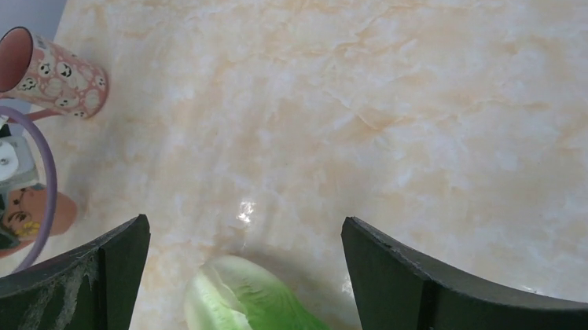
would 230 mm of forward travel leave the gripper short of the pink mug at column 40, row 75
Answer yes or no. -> yes
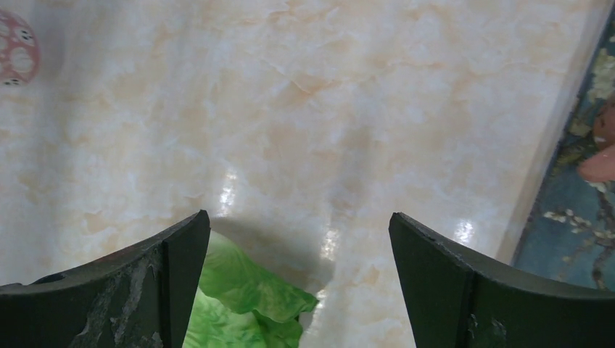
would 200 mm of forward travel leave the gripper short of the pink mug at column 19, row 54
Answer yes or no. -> yes
